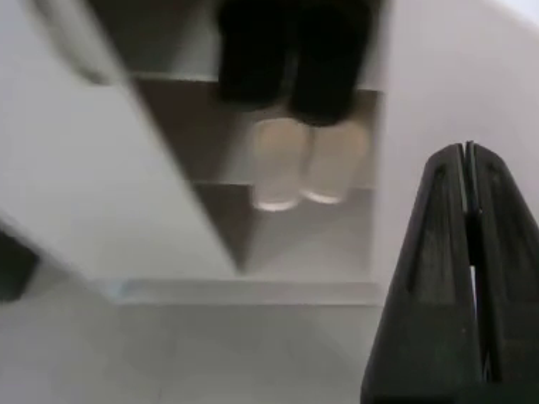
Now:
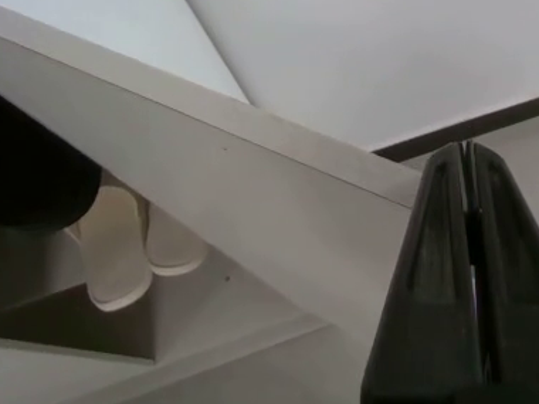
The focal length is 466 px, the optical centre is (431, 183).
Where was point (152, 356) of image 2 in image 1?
[242, 267]
